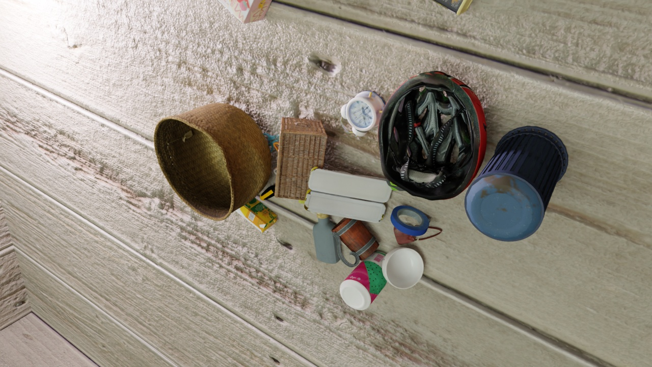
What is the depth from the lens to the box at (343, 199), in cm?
116.7
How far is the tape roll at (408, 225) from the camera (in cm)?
111.8
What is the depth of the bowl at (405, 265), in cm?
119.2
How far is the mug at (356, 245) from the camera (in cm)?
123.1
